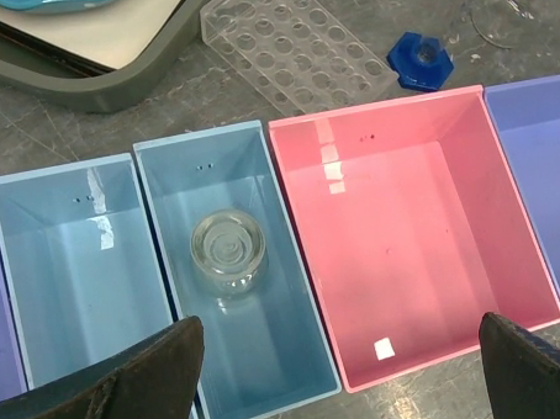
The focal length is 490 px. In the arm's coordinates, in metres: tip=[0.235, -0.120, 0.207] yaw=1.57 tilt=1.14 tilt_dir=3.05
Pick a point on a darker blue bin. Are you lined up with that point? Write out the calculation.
Darker blue bin: at (279, 353)
Where the gripper would land, going straight down: (290, 362)
Offset right in the picture: about -0.007 m
Offset up in the picture: about 0.006 m
Picture right, in the arm's axes = (cos(yaw), sin(yaw)) = (cos(1.57), sin(1.57)) = (0.001, 1.000)
Picture up, in the arm's axes = (-sin(yaw), cos(yaw)) = (-1.000, 0.001)
Move = offset right * picture right + offset up * picture up = -0.007 * (0.001, 1.000) + 0.006 * (-1.000, 0.001) = (-0.006, -0.007) m
Target = tip + move = (0.235, -0.120) + (-0.006, -0.007) = (0.229, -0.127) m
Distance to move = sqrt((-0.006)^2 + (-0.007)^2) = 0.009 m
Lined up (within 0.02 m)? 0.009 < 0.02, so yes
